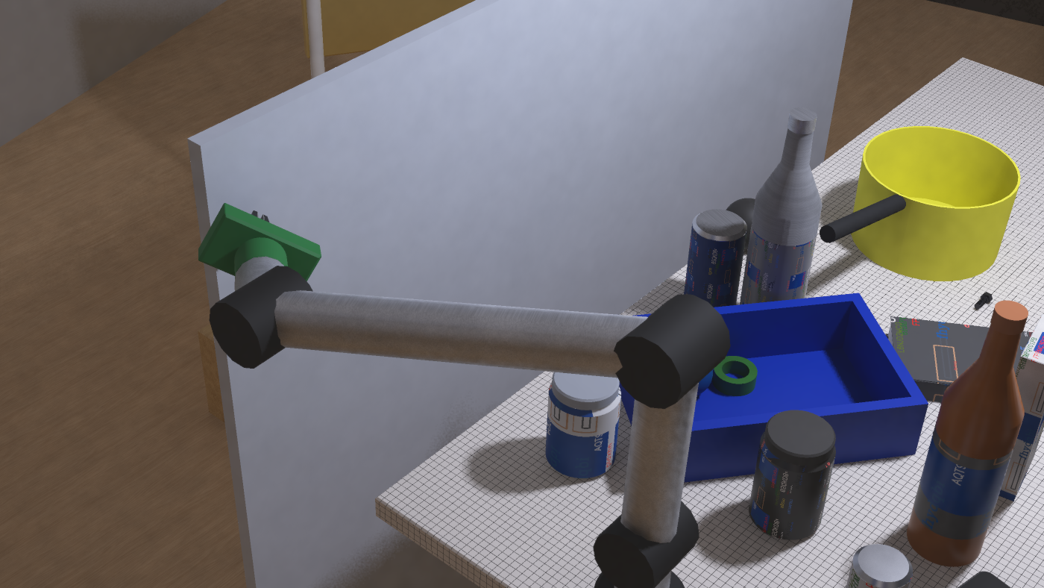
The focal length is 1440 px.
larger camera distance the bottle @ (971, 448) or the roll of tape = the roll of tape
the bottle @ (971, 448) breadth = 0.07m
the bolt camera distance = 1.81m
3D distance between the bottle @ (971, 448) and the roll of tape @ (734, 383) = 0.34m
